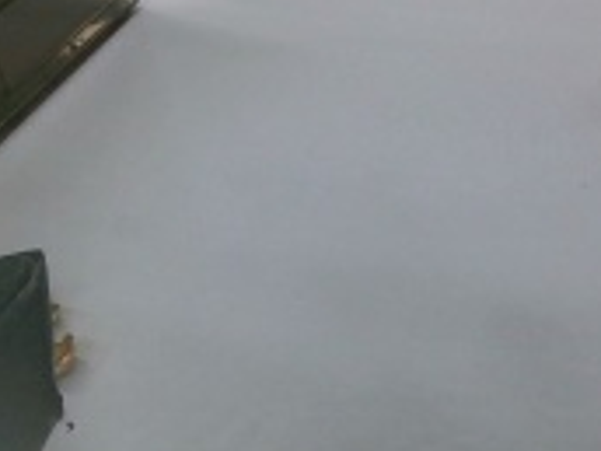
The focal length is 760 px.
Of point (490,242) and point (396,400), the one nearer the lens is point (396,400).
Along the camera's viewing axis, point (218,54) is 9.9 in out.
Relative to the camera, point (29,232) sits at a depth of 7.6 in.
